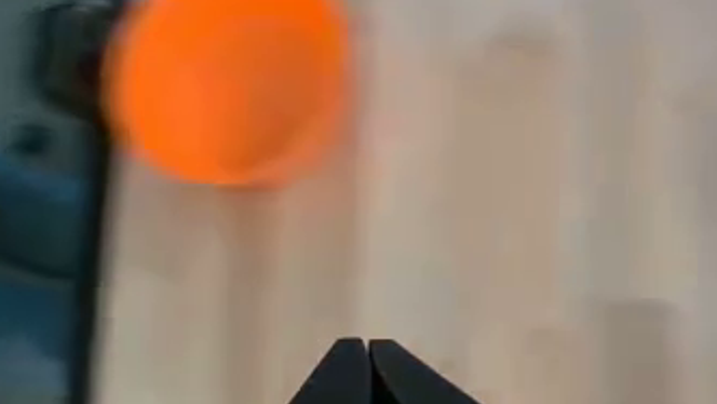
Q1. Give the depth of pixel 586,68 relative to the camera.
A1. 13.0 inches

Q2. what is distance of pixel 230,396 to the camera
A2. 13.1 inches

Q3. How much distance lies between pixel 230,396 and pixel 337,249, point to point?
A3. 3.5 inches

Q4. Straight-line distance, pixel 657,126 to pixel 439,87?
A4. 3.9 inches

